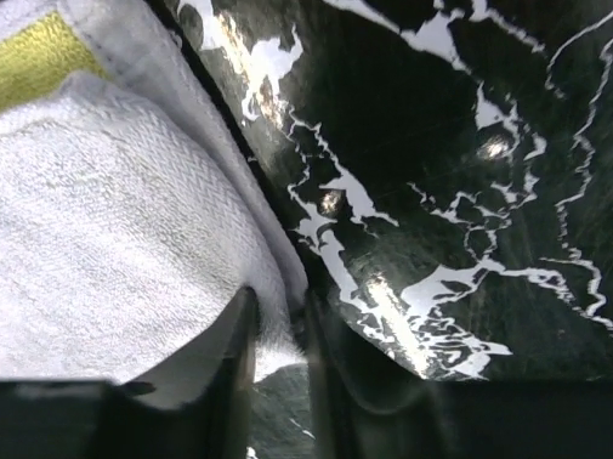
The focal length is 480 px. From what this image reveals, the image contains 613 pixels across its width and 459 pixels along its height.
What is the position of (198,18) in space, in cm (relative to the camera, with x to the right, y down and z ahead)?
(-2.3, -4.5, 10.1)

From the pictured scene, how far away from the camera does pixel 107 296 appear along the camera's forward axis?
0.159 meters

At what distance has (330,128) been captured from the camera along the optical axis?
0.112 m

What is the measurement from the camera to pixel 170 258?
0.459 feet

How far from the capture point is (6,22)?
0.344 ft

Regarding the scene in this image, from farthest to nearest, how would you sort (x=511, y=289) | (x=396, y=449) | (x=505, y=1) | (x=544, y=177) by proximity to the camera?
(x=511, y=289), (x=544, y=177), (x=505, y=1), (x=396, y=449)

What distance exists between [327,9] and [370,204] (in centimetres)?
4.9

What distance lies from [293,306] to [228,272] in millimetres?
23

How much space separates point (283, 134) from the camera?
4.52 inches

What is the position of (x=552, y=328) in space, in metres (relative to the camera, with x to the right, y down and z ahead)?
(0.072, 0.029, 0.141)

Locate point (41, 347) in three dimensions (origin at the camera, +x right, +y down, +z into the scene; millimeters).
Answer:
(-109, 49, 190)

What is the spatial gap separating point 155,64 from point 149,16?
0.010 metres

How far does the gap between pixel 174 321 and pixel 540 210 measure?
117 mm

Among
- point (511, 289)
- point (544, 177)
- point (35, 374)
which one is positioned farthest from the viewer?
point (35, 374)

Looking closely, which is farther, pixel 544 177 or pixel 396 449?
pixel 544 177

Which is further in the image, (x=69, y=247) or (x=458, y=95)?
(x=69, y=247)

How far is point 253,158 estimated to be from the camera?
0.396 ft

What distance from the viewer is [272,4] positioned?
9.6cm

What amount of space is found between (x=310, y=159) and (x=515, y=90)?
47 mm

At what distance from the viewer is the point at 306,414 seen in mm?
199

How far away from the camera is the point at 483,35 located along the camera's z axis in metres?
0.093

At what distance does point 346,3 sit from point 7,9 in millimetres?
76

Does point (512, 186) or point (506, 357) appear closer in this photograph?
point (512, 186)
